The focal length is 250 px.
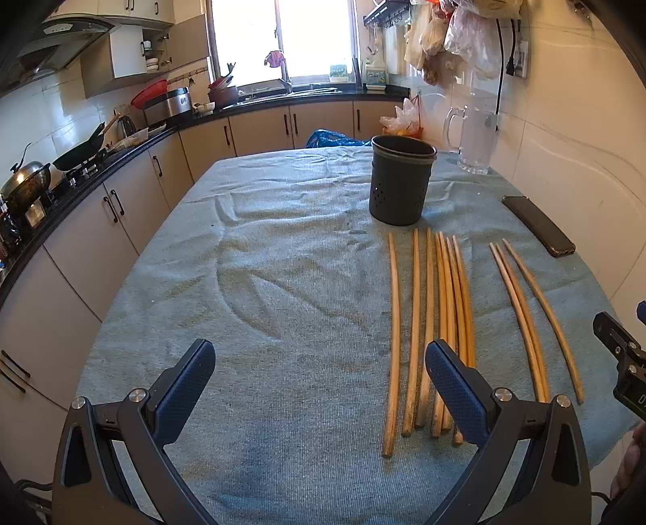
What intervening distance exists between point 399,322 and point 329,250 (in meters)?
0.116

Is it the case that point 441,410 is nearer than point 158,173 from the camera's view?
Yes

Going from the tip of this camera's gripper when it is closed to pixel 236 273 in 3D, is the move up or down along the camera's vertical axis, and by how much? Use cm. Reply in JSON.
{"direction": "up", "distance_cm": 3.0}

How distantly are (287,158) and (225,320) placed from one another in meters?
0.426

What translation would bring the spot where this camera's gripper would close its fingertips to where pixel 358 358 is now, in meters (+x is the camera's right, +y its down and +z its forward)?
(0.029, 0.035, 0.054)

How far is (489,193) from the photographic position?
0.380 meters

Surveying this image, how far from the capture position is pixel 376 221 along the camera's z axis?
31.7 cm

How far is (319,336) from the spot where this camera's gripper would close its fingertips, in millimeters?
75

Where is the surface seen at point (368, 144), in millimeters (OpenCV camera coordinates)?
(158, -419, 749)

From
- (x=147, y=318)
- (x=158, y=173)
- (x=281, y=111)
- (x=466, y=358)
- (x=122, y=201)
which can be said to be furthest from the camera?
(x=281, y=111)

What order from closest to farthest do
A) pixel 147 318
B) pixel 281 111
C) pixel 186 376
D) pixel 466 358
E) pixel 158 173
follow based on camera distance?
pixel 186 376, pixel 466 358, pixel 147 318, pixel 158 173, pixel 281 111

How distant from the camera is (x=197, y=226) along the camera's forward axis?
0.337 metres

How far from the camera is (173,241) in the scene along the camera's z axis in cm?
31.5

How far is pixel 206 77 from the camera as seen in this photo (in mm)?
1353

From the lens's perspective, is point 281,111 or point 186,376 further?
point 281,111

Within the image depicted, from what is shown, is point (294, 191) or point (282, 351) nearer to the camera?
point (282, 351)

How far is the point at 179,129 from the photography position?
46.86 inches

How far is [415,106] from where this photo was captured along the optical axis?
1.073 meters

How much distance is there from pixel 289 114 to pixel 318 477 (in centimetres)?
151.9

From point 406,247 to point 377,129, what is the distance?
1326mm

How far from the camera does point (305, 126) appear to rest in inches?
50.48

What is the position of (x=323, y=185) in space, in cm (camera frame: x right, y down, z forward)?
(0.3, -13.9, 40.0)

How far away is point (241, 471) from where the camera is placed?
4.69 inches

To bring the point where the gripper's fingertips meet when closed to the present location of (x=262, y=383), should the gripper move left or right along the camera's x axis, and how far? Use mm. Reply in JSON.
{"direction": "left", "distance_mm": 45}

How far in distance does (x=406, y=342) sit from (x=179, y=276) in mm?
253

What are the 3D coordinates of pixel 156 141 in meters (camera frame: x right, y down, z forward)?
(-0.901, -0.701, 1.003)

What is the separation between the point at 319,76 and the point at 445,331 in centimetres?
201.3
